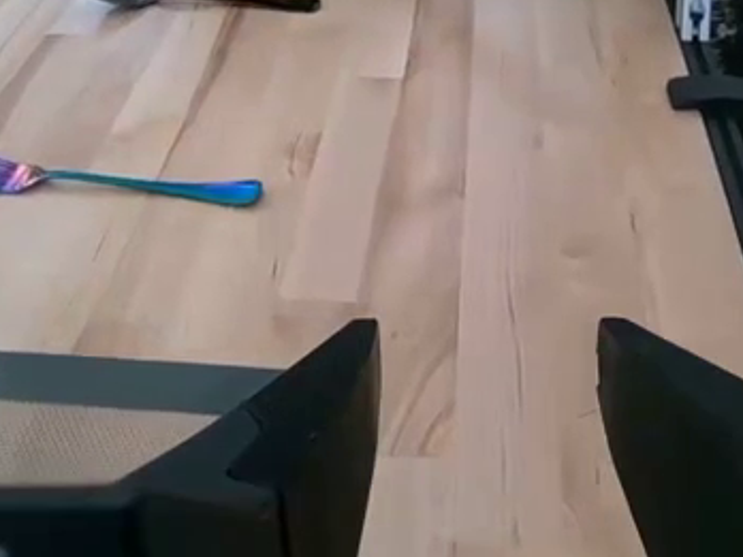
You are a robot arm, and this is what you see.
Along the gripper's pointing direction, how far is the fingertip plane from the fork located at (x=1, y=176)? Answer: About 300mm, forward only.
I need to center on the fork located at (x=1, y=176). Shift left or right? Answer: I'd say left.
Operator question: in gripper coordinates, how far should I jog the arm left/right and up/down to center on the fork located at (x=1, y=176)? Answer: You'd move 268mm left and 52mm down.
